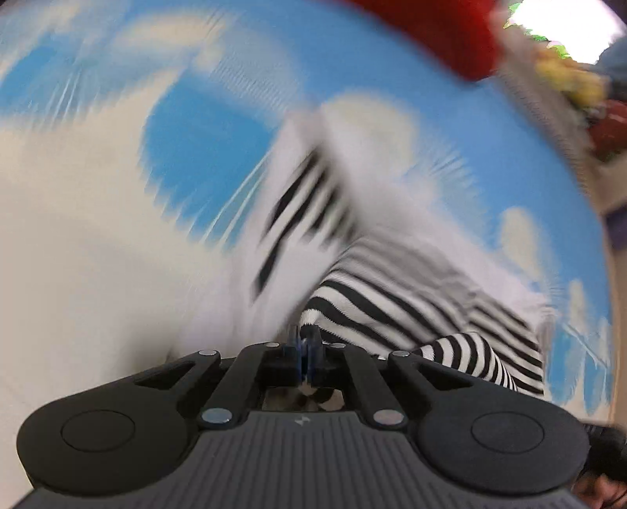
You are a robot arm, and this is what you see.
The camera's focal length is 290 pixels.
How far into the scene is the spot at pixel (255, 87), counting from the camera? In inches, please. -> 10.7
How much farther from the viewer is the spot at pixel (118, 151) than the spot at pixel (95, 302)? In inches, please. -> 1.4
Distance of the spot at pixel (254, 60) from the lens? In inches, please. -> 11.3
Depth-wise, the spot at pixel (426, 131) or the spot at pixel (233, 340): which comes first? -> spot at pixel (233, 340)
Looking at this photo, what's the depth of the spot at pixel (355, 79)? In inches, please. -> 13.5
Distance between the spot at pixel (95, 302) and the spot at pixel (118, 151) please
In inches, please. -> 5.0
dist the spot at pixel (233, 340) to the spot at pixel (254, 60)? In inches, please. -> 12.2
